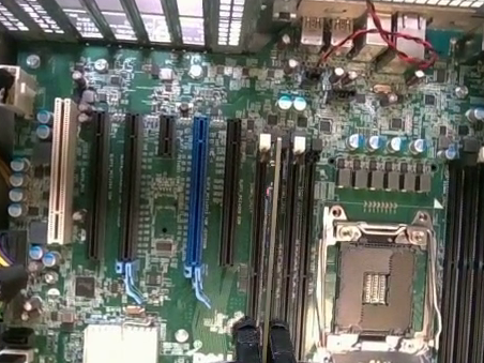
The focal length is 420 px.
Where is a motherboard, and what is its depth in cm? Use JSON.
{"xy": [196, 192], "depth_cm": 25.7}
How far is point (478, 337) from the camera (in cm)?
27.0
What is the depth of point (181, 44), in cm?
25.8
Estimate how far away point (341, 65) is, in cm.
26.7
